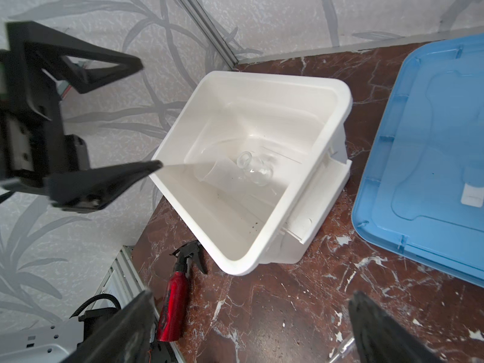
If a gripper meant to grasp the leftmost of the red spray bottle at pixel (172, 315) or the blue lid in the image slipped onto the other one, which did it end up grasping?
A. the red spray bottle
B. the blue lid
B. the blue lid
Which horizontal direction in the image must a gripper holding the blue lid go to deliver it to the red spray bottle at pixel (172, 315), right or left?
A. right
B. left
B. left
If a lamp at the camera lit two equally pale objects, which would get more light, the red spray bottle at pixel (172, 315) or the blue lid?
A. the red spray bottle
B. the blue lid
B. the blue lid
Taking the top-left corner as the origin, which would have the maximum y pixel coordinate, the blue lid or the red spray bottle at pixel (172, 315)?
A. the red spray bottle
B. the blue lid
A. the red spray bottle
Which wording, farther from or closer to, turns 'the blue lid is ___ the lens than the red spray bottle at pixel (172, 315)' into a correct statement?
A. closer to
B. farther from
A. closer to
Compared with the blue lid, does the red spray bottle at pixel (172, 315) have more room between it and the photo's top edge?
A. yes
B. no
A. yes
